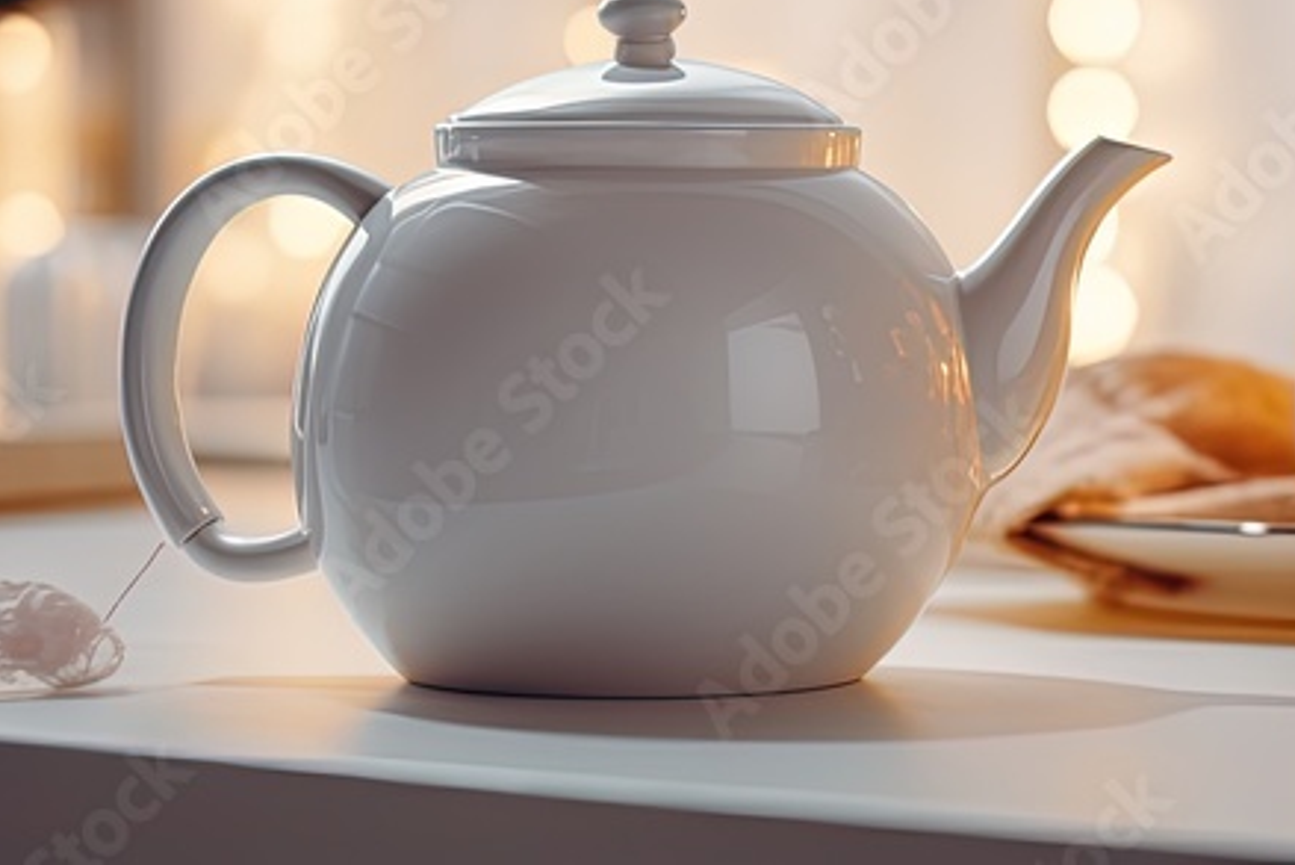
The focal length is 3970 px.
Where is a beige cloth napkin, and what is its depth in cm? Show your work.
Position in the image: (1140, 450)
Edges: (977, 529), (1290, 379)
Size in pixels = sqrt((1290 - 977)^2 + (529 - 379)^2) = 347 px
Actual size ≈ 10.5 cm
Depth = focal length * actual size / size in pixels = 3970 * 10.5 / 347 = 120.1 cm
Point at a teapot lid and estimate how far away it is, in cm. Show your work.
Position in the image: (647, 110)
Edges: (435, 128), (853, 128)
Size in pixels = 853 - 435 = 418 px
Actual size ≈ 9.6 cm
Depth = focal length * actual size / size in pixels = 3970 * 9.6 / 418 = 91.2 cm
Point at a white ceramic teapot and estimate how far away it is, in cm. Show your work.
Position in the image: (626, 379)
Edges: (131, 432), (1060, 343)
Size in pixels = sqrt((1060 - 131)^2 + (432 - 343)^2) = 933 px
Actual size ≈ 21.1 cm
Depth = focal length * actual size / size in pixels = 3970 * 21.1 / 933 = 89.8 cm
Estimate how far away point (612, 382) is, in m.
0.88
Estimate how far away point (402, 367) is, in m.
0.89
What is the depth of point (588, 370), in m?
0.88
